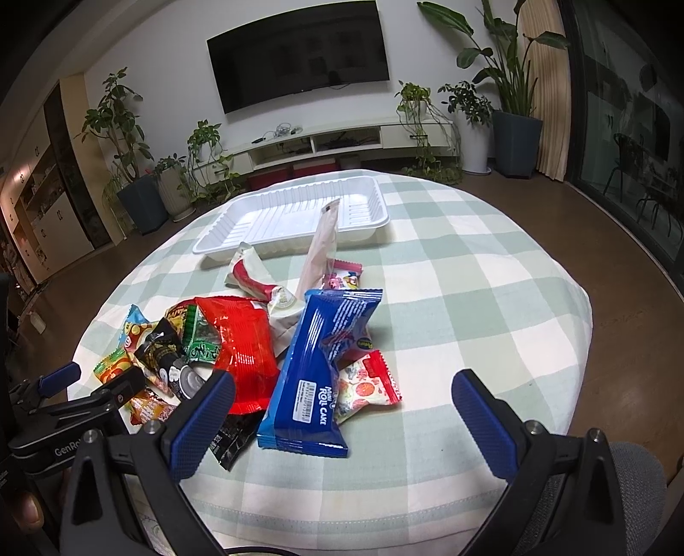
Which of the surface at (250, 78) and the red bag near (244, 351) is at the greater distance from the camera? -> the surface at (250, 78)
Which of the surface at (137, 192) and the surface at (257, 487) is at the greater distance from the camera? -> the surface at (137, 192)
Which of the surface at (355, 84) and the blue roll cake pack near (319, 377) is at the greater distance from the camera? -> the surface at (355, 84)
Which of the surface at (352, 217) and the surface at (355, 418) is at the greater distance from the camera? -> the surface at (352, 217)
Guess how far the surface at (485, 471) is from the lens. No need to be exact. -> 117 millimetres
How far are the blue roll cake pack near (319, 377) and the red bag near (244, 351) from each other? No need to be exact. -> 53 millimetres
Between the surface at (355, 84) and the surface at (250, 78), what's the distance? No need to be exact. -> 835 millimetres
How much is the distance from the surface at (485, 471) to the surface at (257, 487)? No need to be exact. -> 147 millimetres
